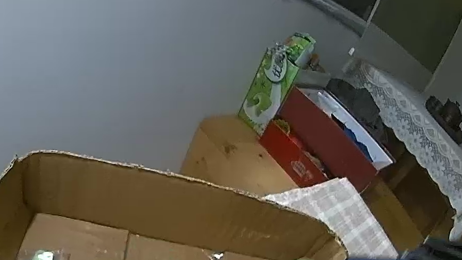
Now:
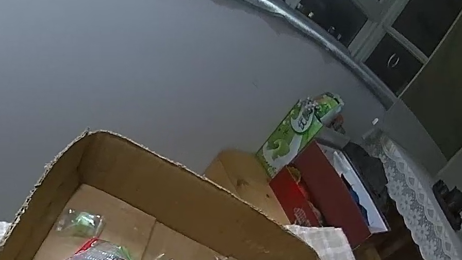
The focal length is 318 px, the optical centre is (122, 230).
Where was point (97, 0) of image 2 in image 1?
[21, 3]
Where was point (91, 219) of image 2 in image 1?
[48, 257]
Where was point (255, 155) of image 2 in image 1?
[237, 115]
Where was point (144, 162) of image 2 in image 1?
[93, 174]
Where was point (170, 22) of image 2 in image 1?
[107, 3]
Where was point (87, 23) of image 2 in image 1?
[19, 30]
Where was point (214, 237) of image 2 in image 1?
[201, 235]
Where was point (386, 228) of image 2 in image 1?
[390, 160]
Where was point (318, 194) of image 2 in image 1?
[312, 141]
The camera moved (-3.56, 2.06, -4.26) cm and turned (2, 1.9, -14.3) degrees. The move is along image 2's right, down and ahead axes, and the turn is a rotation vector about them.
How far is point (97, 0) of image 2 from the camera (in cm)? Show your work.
Same point in image 1: (21, 3)
Lens distortion: too large to triangulate
Estimated depth: about 43.8 cm
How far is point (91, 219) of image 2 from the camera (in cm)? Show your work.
Same point in image 1: (48, 257)
Lens distortion: small
With the camera's turn undone = (48, 257) rotated by (-2, -1.9, 14.3) degrees = (31, 248)
Shift in x = 31 - 91 = -60 px
Pixels from centre = 31 - 122 = -91 px
Depth = (focal length * move right - pixels from centre * move ahead) / shift = (318 * (-3.56) - (-91) * (-4.26)) / (-60) = (-1132.08 - 387.66) / (-60) = -1519.74 / (-60) = 25.3 cm
